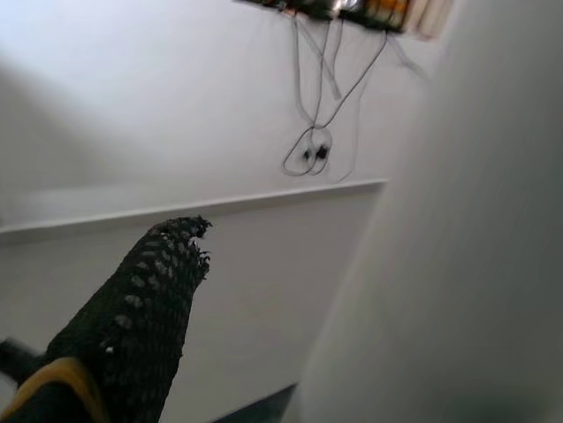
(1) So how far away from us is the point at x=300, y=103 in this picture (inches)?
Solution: 50.4 in
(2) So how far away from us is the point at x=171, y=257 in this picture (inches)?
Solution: 3.3 in
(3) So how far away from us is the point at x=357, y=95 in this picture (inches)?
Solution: 54.3 in
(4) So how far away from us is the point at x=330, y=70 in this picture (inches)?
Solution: 49.5 in
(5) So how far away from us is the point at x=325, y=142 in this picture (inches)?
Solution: 57.1 in
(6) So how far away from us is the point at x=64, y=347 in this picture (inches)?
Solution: 2.9 in
